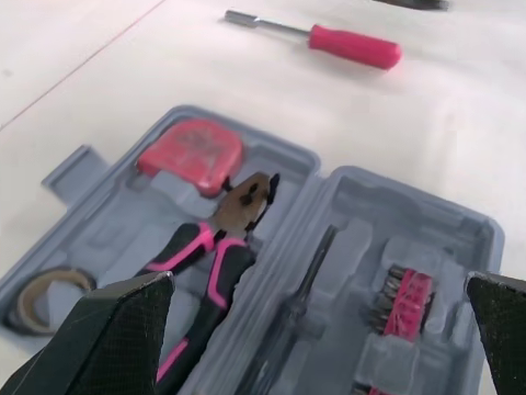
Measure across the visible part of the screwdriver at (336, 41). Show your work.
Physical size: about 17.5 cm
Endpoints: (225, 13), (399, 58)
Size in pixels = sqrt((399 - 225)^2 + (58 - 13)^2) = 180 px
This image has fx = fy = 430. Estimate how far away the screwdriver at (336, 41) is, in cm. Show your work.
Distance = focal length * physical size / size in pixels = 430 * 17.5 / 180 = 41.8 cm
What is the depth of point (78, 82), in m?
0.350
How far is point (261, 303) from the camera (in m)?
0.232
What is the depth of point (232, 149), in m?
0.294
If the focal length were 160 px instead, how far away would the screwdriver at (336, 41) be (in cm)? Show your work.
Distance = focal length * physical size / size in pixels = 160 * 17.5 / 180 = 15.6 cm
